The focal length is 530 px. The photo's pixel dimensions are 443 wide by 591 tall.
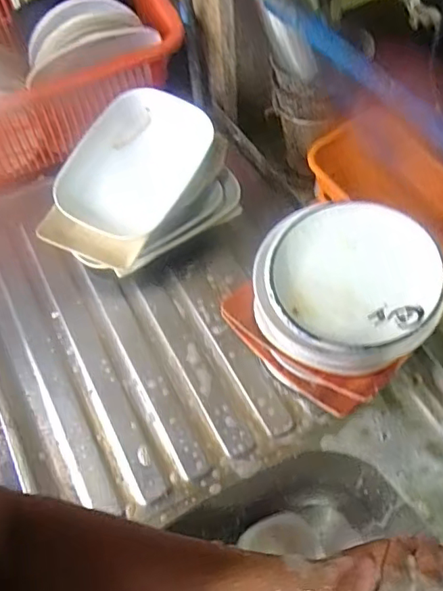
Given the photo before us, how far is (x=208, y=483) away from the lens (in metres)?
0.595

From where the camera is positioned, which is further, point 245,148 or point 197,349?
point 245,148

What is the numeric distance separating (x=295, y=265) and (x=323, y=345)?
0.101m

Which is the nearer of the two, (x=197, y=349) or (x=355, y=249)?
(x=355, y=249)

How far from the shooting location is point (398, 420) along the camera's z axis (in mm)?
623

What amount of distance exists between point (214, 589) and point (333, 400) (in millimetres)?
256

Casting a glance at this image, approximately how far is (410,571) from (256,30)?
688 mm

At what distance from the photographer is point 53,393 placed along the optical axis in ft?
2.214

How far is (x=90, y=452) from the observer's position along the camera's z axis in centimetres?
62.3

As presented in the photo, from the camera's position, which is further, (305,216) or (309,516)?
(309,516)

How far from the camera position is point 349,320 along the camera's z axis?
530 mm

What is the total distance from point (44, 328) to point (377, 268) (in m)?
0.450

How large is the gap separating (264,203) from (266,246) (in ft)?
0.967

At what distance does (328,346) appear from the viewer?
50.4cm

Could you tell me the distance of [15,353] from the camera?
0.709 meters

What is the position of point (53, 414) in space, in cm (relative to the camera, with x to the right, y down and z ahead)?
(-21.2, 15.3, 66.4)

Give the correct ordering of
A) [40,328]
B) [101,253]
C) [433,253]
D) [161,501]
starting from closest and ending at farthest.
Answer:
1. [433,253]
2. [161,501]
3. [101,253]
4. [40,328]

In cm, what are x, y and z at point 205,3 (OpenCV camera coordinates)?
(-2.3, -44.4, 87.8)

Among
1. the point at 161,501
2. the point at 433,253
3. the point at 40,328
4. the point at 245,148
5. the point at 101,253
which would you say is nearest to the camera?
the point at 433,253

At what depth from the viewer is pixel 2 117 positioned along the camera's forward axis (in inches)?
31.58

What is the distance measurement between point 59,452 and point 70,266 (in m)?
0.276

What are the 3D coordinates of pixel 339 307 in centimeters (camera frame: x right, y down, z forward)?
(12.0, 1.4, 53.8)

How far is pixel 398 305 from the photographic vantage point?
52.2cm
